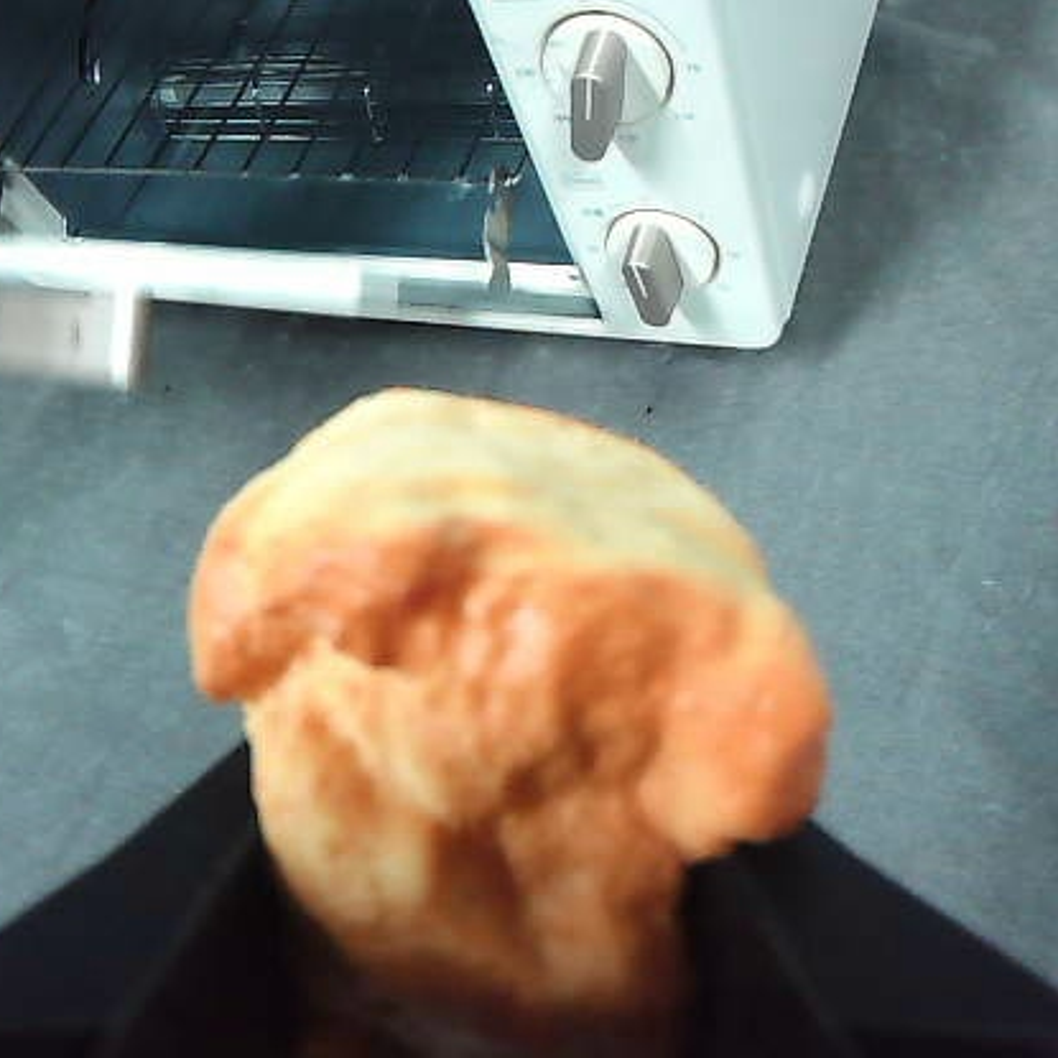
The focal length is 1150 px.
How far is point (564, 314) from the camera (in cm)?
42.2
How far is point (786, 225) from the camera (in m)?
0.37
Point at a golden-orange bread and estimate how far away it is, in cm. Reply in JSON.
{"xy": [521, 674], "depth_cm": 7.8}
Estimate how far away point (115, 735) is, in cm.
43.1
